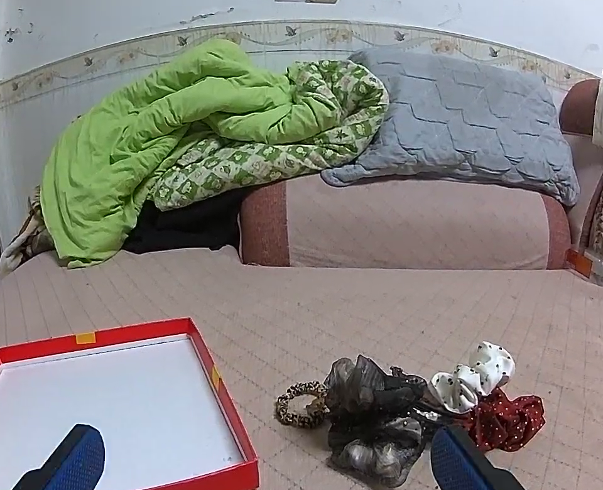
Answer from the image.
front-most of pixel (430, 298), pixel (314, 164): pixel (430, 298)
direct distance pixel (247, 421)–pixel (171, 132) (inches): 27.6
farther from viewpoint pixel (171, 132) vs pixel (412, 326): pixel (171, 132)
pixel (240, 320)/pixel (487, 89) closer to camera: pixel (240, 320)
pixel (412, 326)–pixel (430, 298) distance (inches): 4.8
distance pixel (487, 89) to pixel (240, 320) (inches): 33.1
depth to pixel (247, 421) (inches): 12.7
